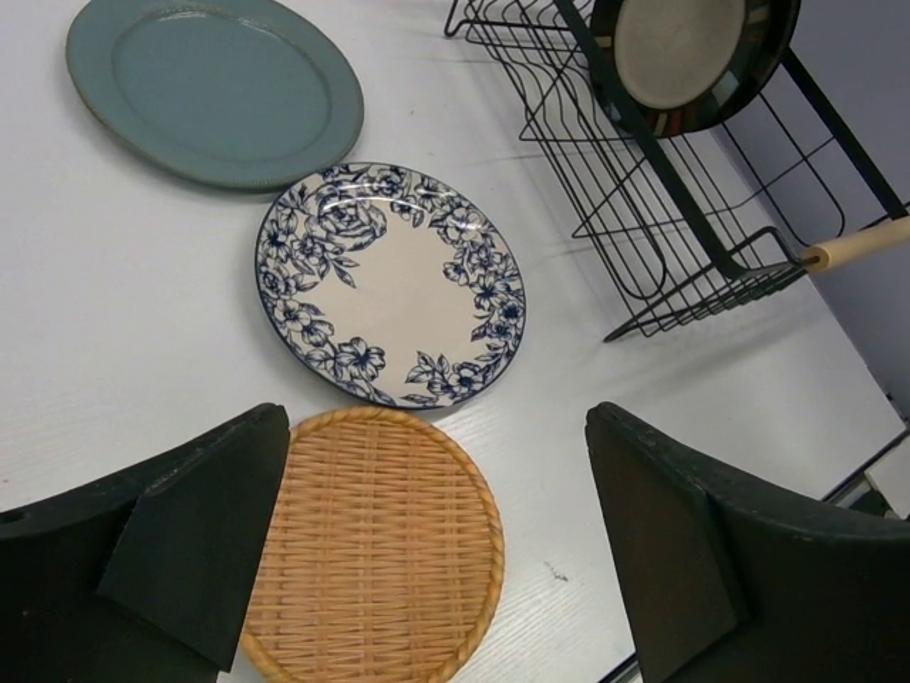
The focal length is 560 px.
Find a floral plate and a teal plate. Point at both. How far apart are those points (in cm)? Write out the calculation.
Floral plate: at (393, 290), depth ~ 43.7 cm
Teal plate: at (229, 91), depth ~ 45.2 cm
Gap in the image plane ~ 21.4 cm
Depth gap = 45.2 - 43.7 = 1.5 cm
Distance = sqrt(gap in the image plane**2 + depth gap**2) = sqrt(21.4**2 + 1.5**2) = 21.5 cm
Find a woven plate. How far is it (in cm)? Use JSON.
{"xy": [380, 576], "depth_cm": 34.2}
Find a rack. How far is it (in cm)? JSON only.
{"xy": [687, 255], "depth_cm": 61.9}
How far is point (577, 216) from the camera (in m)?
0.572
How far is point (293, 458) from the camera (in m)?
0.342
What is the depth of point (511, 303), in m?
0.465
